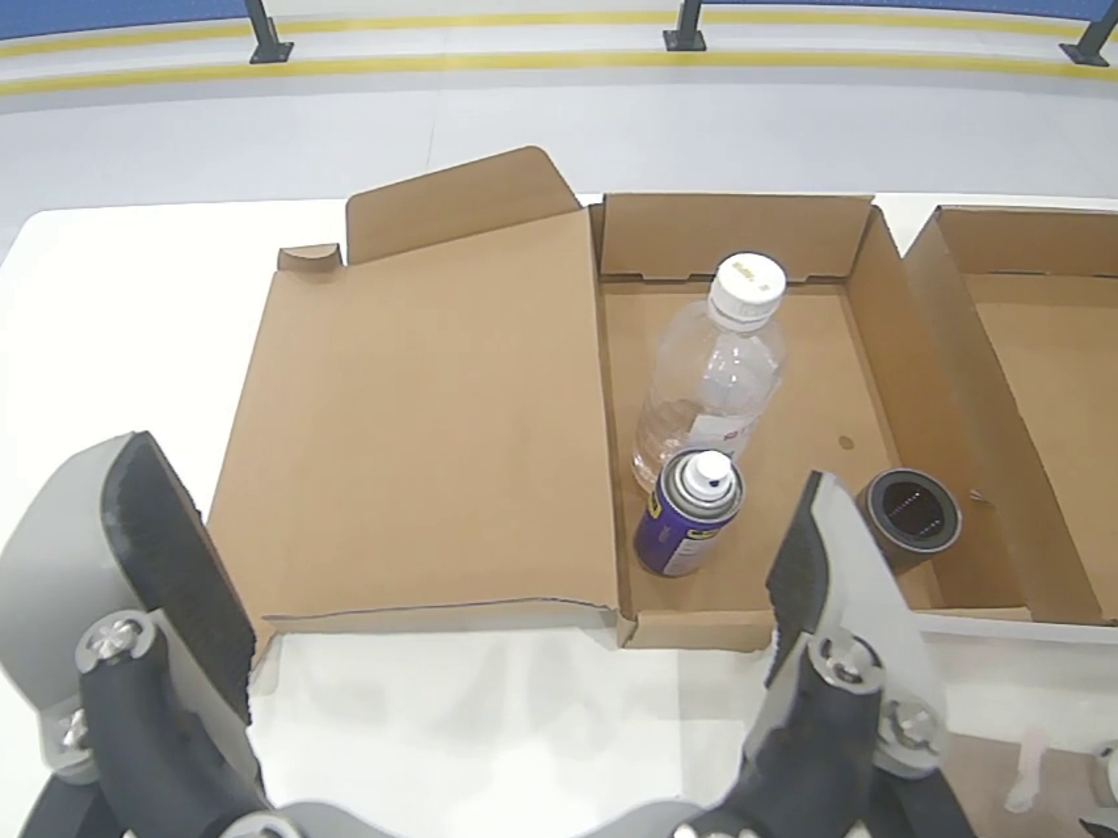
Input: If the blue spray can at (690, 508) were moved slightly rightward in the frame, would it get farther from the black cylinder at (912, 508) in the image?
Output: no
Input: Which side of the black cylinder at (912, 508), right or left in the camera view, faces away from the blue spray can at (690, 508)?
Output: right
